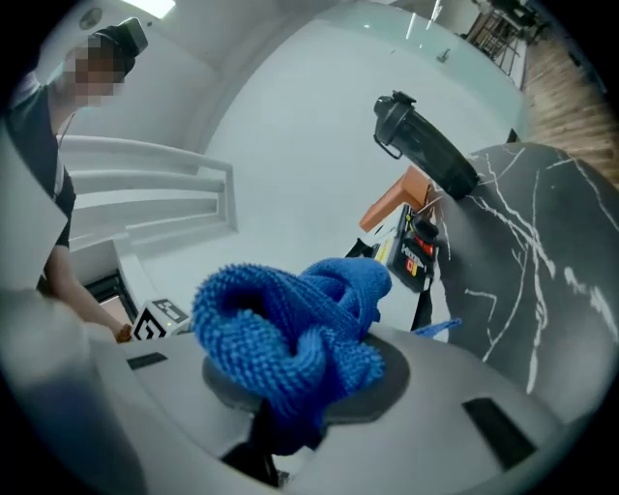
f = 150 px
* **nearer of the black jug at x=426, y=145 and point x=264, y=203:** The black jug at x=426, y=145
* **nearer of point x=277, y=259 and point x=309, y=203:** Point x=309, y=203
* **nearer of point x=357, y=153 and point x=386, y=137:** Point x=386, y=137
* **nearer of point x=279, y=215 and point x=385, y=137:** Point x=385, y=137
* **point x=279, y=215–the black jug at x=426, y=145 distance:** 1095 mm
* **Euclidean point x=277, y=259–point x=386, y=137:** 1212 mm
